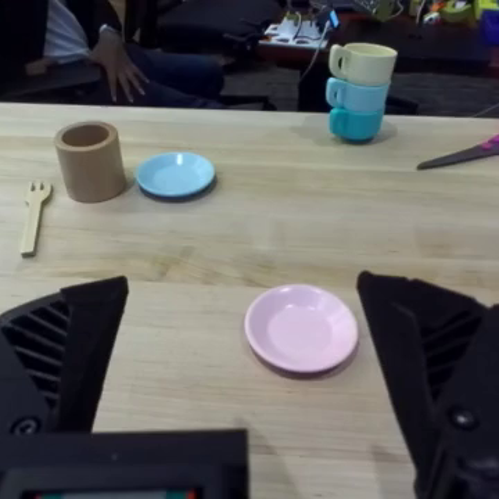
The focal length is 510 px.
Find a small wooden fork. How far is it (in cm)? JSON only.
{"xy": [33, 219], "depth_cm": 46.7}
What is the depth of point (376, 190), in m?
0.51
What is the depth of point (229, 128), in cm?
60.8
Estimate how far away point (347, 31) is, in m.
1.16
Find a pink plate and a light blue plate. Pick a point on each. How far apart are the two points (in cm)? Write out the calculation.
Pink plate: at (301, 329), depth ~ 36.3 cm
Light blue plate: at (175, 175), depth ~ 51.9 cm
Offset across the image ~ 17.1 cm
Depth offset = 51.9 - 36.3 = 15.6 cm
Total distance = sqrt(offset across the image**2 + depth offset**2) = sqrt(17.1**2 + 15.6**2) = 23.1 cm
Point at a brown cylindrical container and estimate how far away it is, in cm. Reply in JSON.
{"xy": [89, 161], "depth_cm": 46.1}
